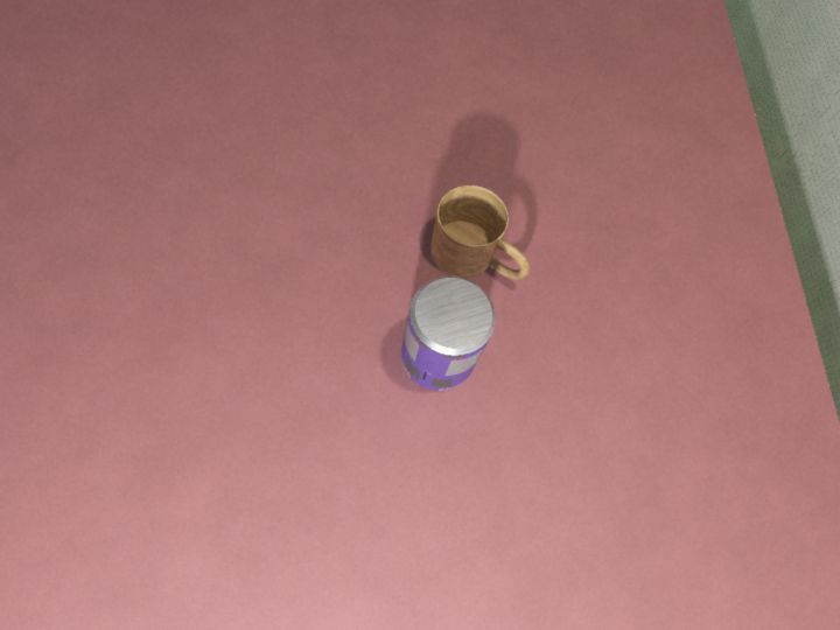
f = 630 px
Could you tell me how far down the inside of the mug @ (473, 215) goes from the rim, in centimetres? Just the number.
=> 6.4
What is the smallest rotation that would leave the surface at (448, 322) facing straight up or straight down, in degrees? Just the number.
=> 0
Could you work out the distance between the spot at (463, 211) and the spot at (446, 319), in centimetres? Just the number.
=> 18.8
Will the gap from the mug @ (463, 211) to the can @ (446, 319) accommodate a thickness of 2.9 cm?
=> Yep
